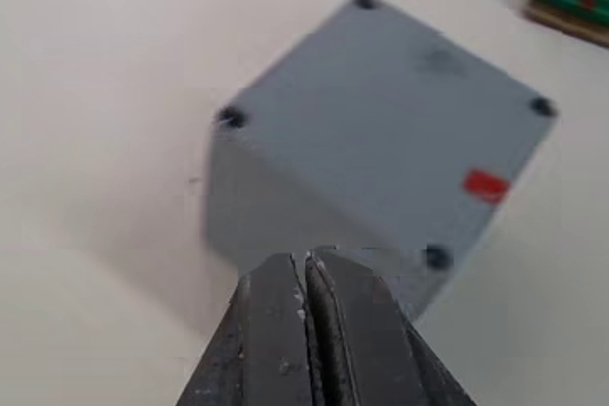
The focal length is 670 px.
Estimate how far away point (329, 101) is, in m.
0.183
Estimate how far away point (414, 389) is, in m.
0.065
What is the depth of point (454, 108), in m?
0.190
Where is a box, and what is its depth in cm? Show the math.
Position in the image: (373, 147)
Edge pixels: (244, 88), (476, 239)
Size in the image = √((476 - 244)² + (239 - 88)²) = 277 px
Actual size ≈ 7.2 cm
Depth = focal length × actual size / size in the image = 670 × 7.2 / 277 = 17.4 cm
